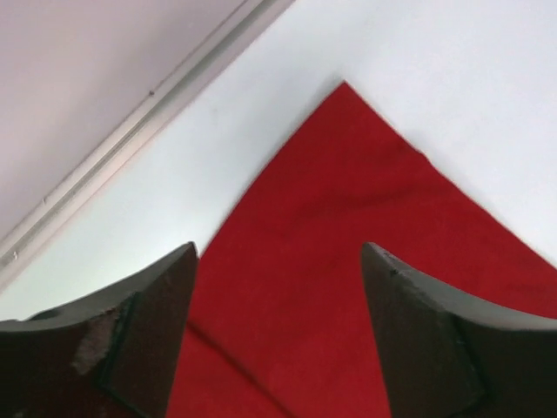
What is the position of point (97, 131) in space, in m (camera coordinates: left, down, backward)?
(0.162, -0.069, -0.295)

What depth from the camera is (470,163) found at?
27.6cm

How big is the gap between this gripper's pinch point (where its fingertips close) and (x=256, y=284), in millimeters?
126

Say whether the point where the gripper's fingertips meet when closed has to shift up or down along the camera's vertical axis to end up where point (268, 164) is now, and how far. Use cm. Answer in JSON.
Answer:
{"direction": "up", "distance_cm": 5.5}

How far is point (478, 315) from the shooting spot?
0.07m

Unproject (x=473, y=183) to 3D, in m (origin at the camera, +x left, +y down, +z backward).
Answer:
(-0.155, -0.022, -0.276)

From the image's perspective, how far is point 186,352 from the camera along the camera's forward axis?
0.27 meters

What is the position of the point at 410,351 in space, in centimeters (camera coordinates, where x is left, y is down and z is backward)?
(-3.6, 4.0, -9.6)

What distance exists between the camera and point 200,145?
270 millimetres

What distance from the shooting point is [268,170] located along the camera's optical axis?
27.1 cm

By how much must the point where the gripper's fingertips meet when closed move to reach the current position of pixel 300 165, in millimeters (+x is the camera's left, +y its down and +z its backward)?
(-16, -54, -122)

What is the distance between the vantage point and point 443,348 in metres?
0.08

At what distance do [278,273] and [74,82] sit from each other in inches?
7.81

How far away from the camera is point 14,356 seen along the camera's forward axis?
5.0 cm

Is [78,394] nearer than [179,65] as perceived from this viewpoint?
Yes

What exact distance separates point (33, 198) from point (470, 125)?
0.38 meters

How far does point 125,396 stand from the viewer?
0.08 meters

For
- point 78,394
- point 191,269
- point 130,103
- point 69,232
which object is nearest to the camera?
point 78,394

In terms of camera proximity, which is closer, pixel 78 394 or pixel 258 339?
pixel 78 394

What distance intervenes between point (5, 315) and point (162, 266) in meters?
0.24

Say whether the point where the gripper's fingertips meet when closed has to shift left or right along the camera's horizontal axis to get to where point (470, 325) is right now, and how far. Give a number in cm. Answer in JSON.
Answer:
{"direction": "right", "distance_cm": 3.9}

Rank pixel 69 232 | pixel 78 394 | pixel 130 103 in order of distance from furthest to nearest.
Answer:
pixel 130 103 → pixel 69 232 → pixel 78 394

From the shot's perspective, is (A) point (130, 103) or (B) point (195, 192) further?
(A) point (130, 103)

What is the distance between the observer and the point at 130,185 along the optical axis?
26.9 centimetres

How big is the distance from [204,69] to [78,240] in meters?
0.19

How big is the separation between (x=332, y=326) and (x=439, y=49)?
23.9cm

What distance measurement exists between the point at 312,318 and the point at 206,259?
9.6 cm
